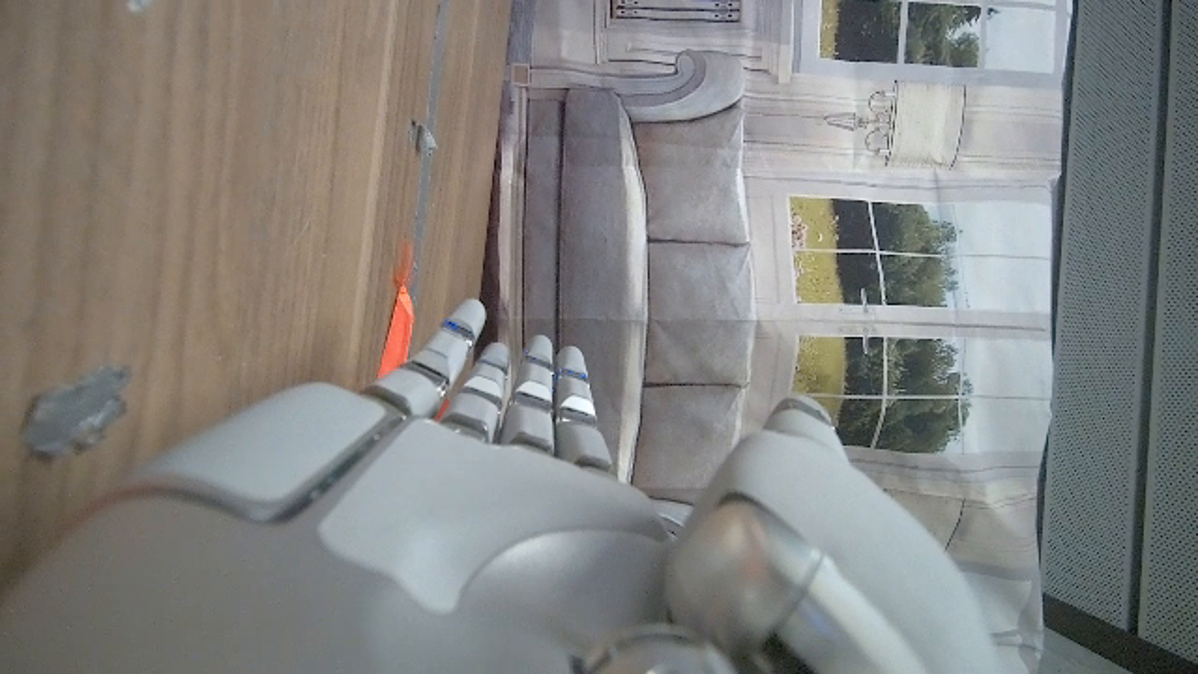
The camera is 0.112 m above the table.
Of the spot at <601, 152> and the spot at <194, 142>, the spot at <601, 152> is higher.
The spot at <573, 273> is 0.124 m above the table.
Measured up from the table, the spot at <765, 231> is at 0.389 m.
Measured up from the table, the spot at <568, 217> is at 0.109 m.
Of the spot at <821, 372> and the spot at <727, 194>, the spot at <727, 194> is lower.
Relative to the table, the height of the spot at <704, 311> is 0.307 m.
